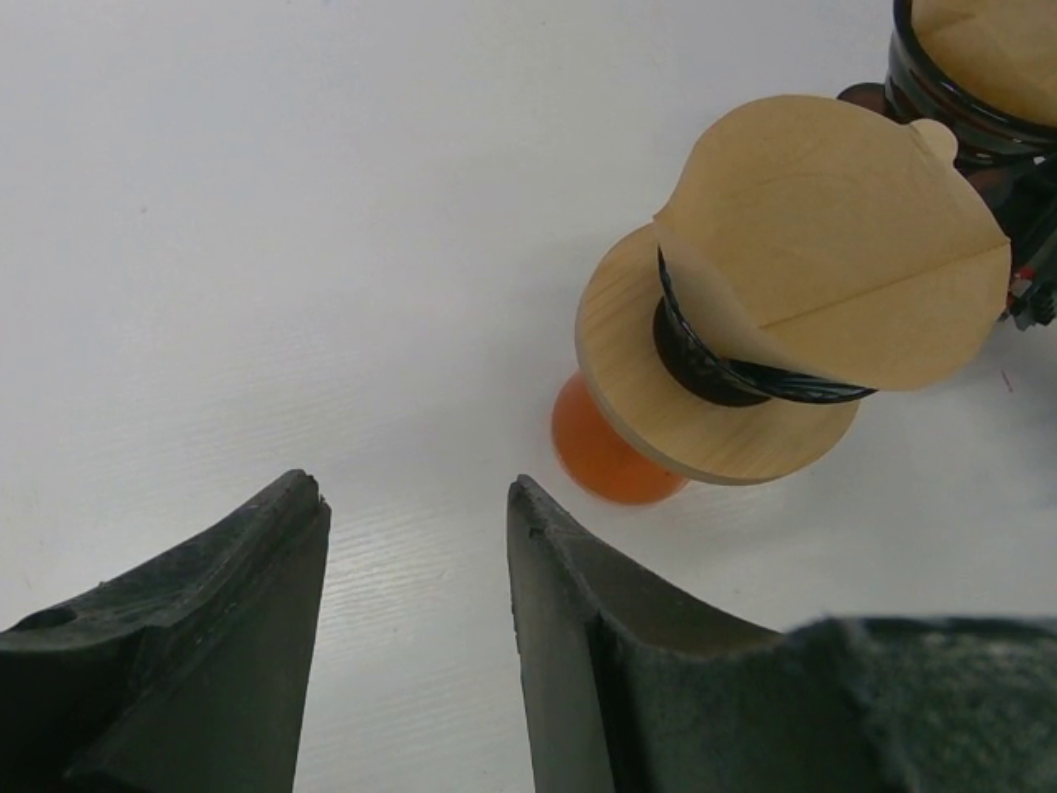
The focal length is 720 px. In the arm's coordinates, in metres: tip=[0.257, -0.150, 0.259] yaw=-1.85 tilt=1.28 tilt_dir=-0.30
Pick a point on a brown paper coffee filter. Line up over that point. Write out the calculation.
Brown paper coffee filter: at (1031, 53)
Spot straight below the gripper: (392, 614)
Offset right in the image ≈ 0.217 m
Offset up in the image ≈ 0.171 m
Image right, in the arm's axes = (cos(yaw), sin(yaw)) = (cos(-1.85), sin(-1.85)) = (-0.276, -0.961)
Image up, in the arm's axes = (-sin(yaw), cos(yaw)) = (0.961, -0.276)
Move = offset right * image right + offset up * image up = 0.217 * (-0.276, -0.961) + 0.171 * (0.961, -0.276) = (0.104, -0.256) m
Goal = tip + move = (0.257, -0.150) + (0.104, -0.256) = (0.361, -0.406) m
Length of the move = sqrt(0.104^2 + (-0.256)^2) = 0.276 m
Lined up before moving (within 0.02 m)? 0.276 >= 0.02, so no
